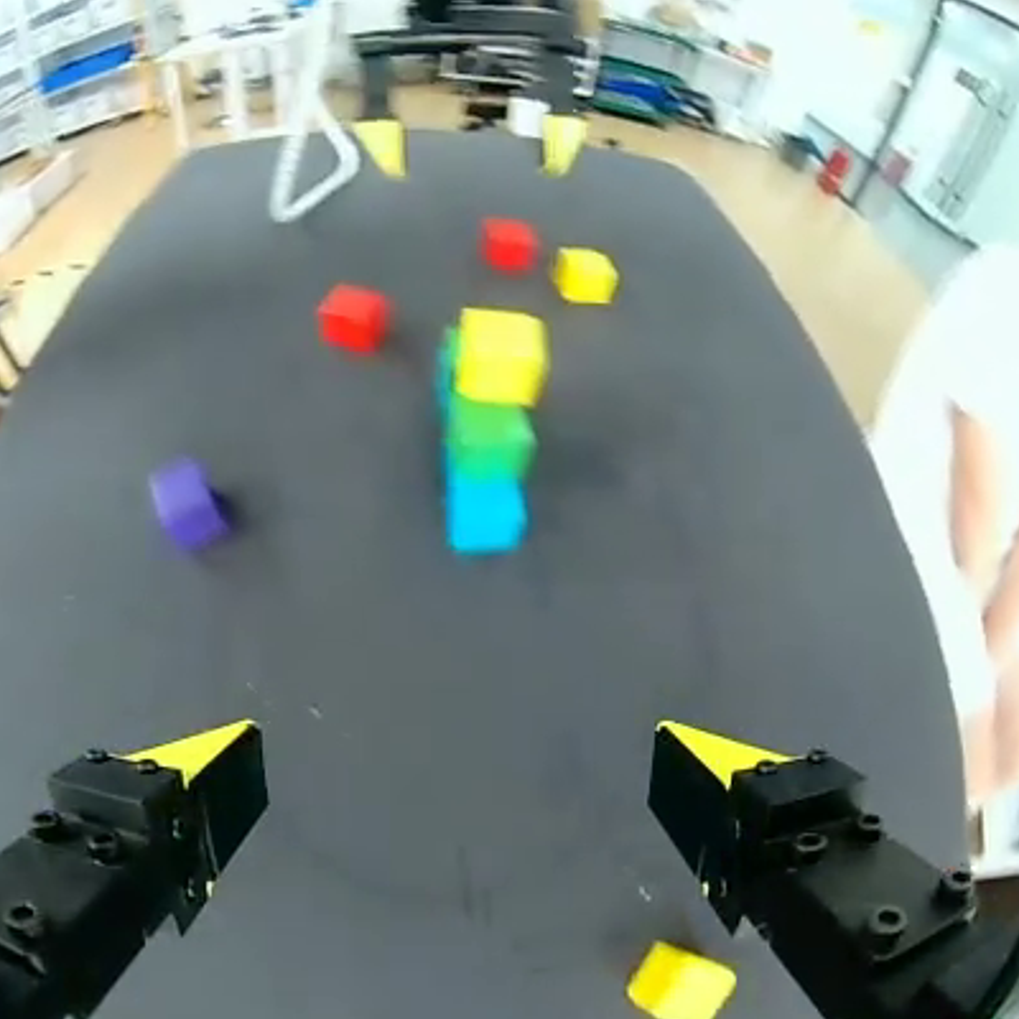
Measure the width of the yellow cube at 498,345 from the image.
a. 3.6 cm
b. 1.4 cm
c. 2.2 cm
a
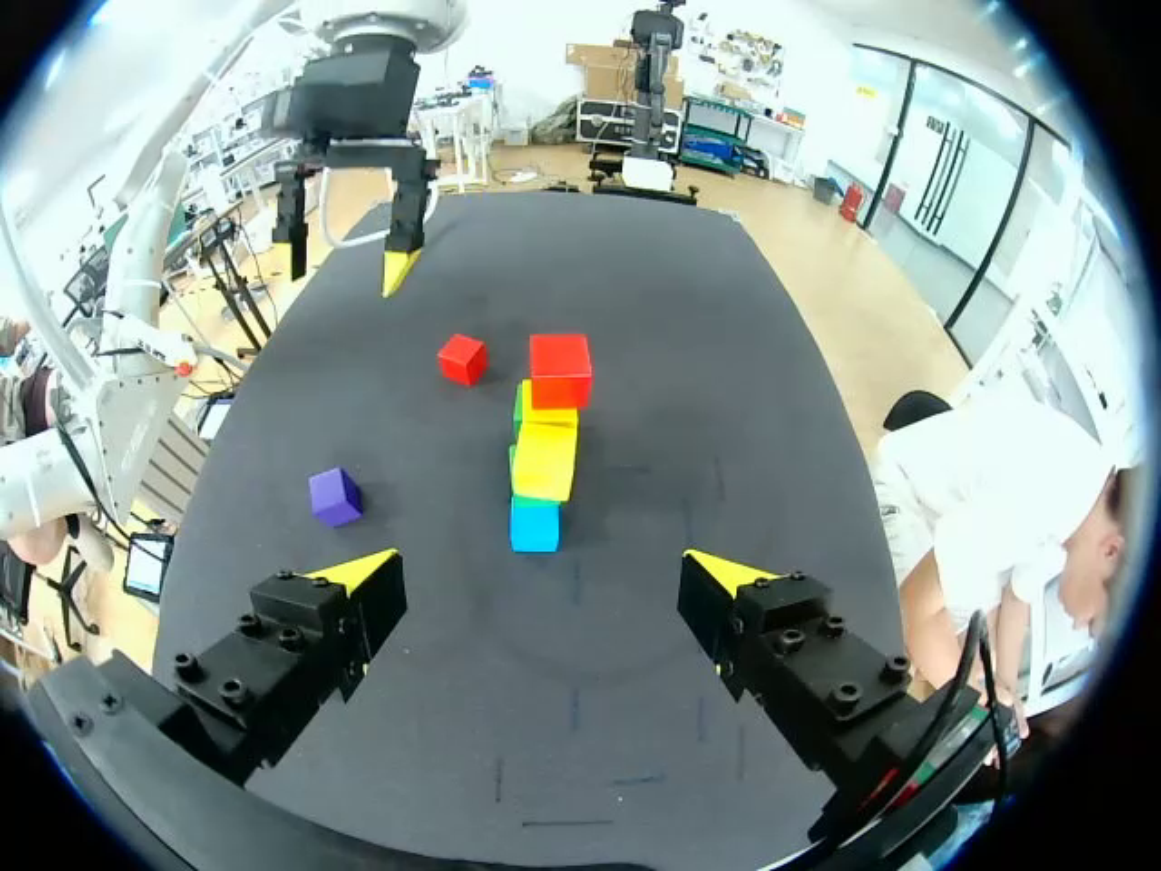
Measure the width of the red cube at 563,367 from the image.
a. 1.7 cm
b. 1.0 cm
c. 2.9 cm
c
